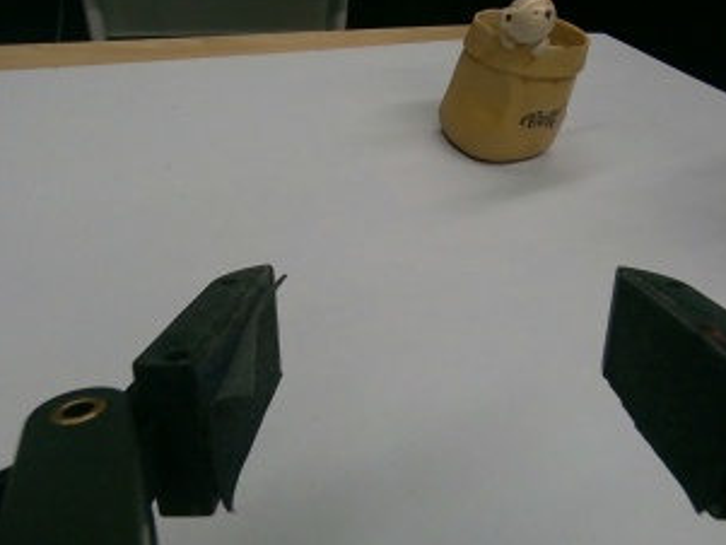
Tell me the distance from the camera to the pot at <512, 88>.

roughly 31.7 cm

I need to know: is the point at <220, 148> nearer the camera than the point at <517, 435> is?

no

Depth of the point at <331, 54> from the viewer?

roughly 46.9 cm

Tell me the depth offset from the point at <541, 406> to the point at <681, 252>.

roughly 9.6 cm

Please report the distance between the lens and the point at <348, 290>.

roughly 24.6 cm

Find the distance between the point at <167, 61> and the camera.

roughly 41.2 cm

